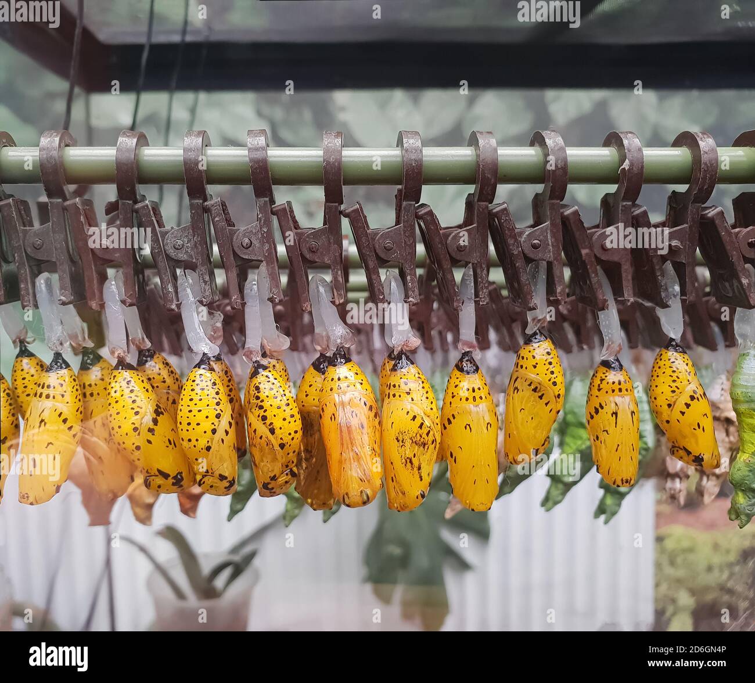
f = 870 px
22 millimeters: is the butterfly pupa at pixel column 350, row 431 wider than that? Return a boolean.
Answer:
False
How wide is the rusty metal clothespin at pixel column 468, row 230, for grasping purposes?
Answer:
Roughly 14 millimeters.
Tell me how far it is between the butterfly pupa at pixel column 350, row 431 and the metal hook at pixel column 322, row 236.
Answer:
About 38 millimeters apart.
